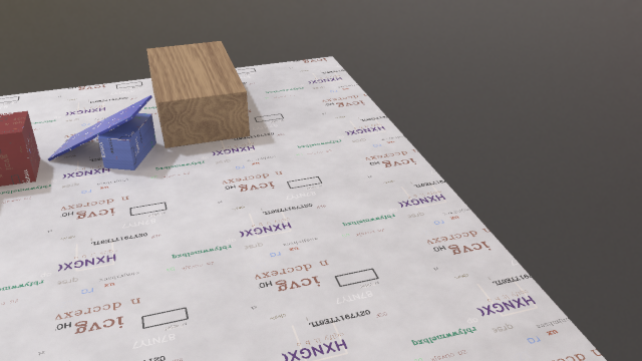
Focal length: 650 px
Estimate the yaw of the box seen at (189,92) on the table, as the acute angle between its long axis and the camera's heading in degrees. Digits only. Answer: 17
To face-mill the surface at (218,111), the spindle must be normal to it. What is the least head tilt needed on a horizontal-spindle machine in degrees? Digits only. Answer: 0
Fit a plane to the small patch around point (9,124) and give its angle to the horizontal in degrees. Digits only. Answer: 0
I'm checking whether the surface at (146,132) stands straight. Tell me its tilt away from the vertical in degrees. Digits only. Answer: 0
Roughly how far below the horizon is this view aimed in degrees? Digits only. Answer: 32
